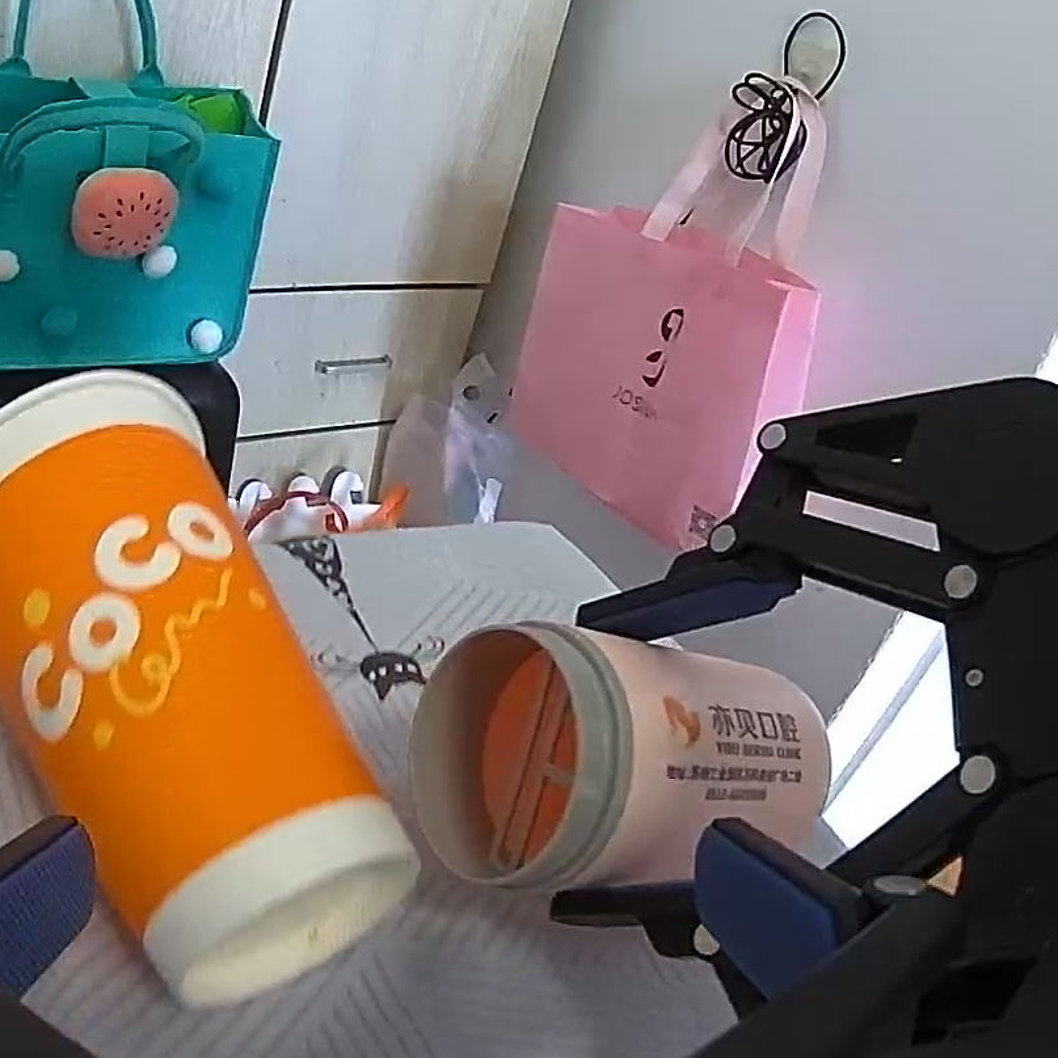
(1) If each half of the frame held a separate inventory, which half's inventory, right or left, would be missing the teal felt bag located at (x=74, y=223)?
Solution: Right.
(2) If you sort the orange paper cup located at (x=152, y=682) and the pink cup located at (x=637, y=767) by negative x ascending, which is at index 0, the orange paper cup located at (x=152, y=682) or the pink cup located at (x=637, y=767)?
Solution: The pink cup.
